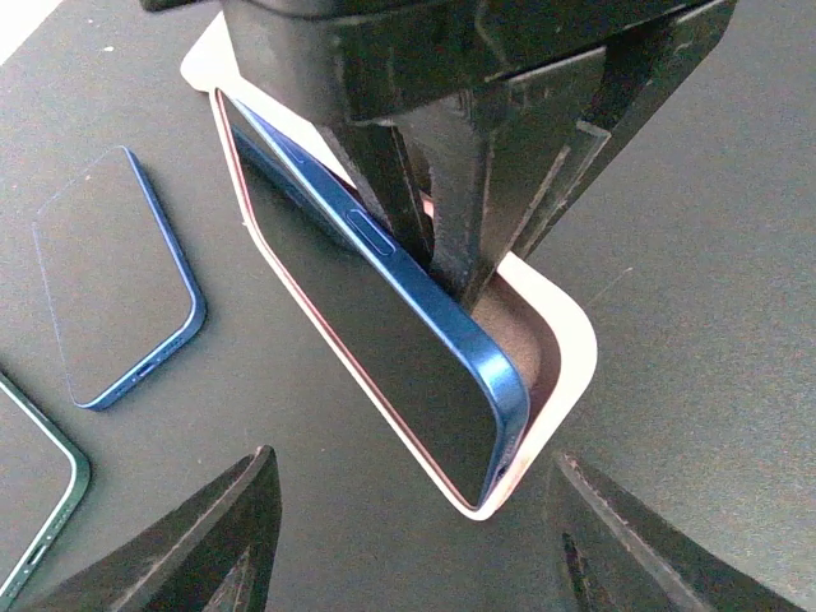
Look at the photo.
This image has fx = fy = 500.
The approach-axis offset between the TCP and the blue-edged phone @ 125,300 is 5.3 in.
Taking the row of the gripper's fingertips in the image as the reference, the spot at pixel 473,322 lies above it.
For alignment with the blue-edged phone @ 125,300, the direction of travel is left.
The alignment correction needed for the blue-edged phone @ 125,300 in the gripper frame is 5.3 in left and 0.9 in down.
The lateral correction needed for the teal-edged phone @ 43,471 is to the left.
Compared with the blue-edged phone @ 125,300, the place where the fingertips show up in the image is lower.
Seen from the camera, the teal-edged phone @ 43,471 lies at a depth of 8.0 in.
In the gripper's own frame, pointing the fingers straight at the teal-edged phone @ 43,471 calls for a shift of 6.0 in left and 3.0 in down.
